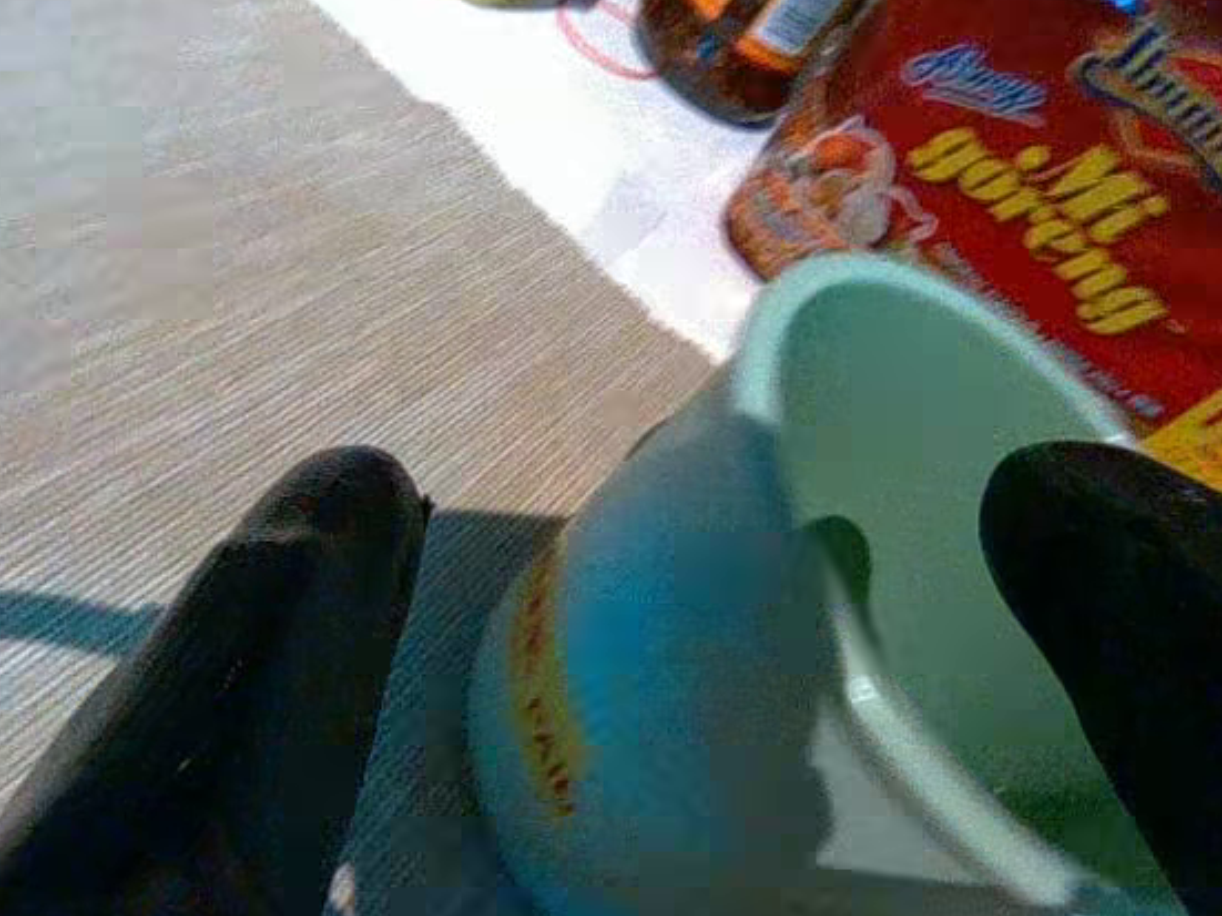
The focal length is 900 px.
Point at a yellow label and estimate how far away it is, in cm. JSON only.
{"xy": [553, 748], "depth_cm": 11.1}
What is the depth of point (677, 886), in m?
0.101
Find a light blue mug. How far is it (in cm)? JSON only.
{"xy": [775, 726], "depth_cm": 8.6}
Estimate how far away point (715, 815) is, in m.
0.093
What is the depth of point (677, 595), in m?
0.096
